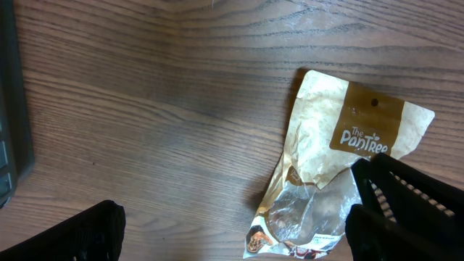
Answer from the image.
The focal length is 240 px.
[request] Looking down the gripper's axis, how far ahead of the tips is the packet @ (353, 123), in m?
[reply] about 0.145m
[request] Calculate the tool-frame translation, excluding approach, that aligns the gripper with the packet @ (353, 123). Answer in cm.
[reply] 12.1cm to the right and 2.5cm down
